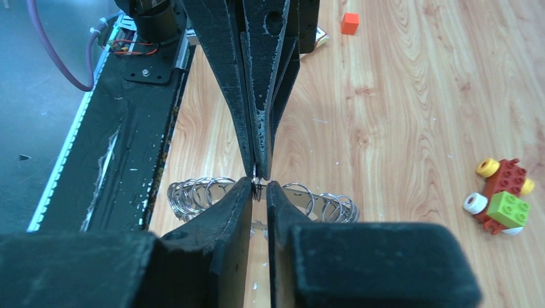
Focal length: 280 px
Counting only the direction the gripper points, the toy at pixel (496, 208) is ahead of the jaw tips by 81 millimeters.
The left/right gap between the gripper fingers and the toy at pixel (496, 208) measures 284 millimeters right.
